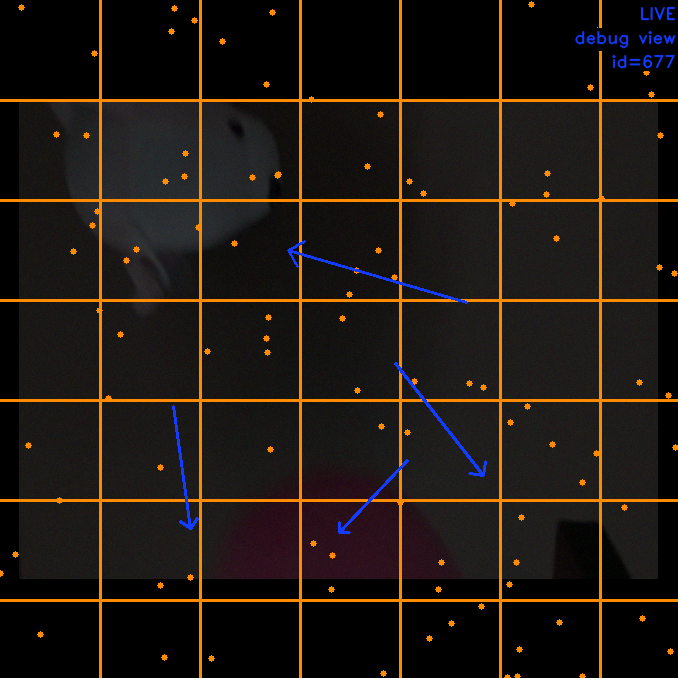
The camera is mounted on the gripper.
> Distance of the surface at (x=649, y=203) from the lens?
25.1 in.
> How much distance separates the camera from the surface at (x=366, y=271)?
27.2 in.
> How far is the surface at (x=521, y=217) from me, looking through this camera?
25.6 in.
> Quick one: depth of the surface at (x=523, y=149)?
23.9 in.
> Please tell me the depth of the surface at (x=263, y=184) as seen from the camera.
23.5 in.
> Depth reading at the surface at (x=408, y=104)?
22.9 in.
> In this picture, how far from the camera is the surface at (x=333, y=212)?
25.6 in.
